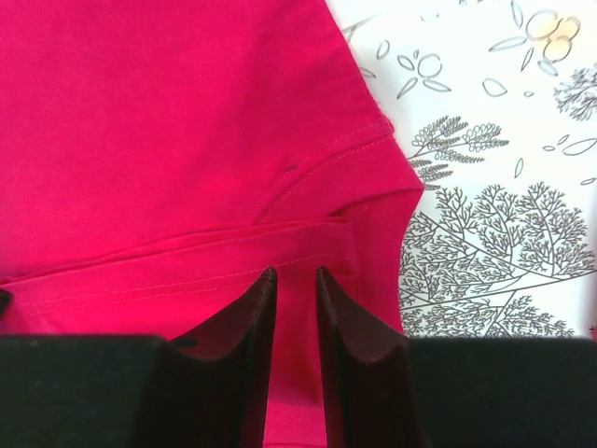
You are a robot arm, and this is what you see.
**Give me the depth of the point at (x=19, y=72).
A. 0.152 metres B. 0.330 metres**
A.

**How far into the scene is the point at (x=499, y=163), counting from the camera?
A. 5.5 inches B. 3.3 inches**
A.

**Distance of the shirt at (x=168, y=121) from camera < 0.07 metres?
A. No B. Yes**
A.

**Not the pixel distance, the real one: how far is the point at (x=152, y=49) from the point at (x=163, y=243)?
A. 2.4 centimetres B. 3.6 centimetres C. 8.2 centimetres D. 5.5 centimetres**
C.

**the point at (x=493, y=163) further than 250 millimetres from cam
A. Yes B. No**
B.

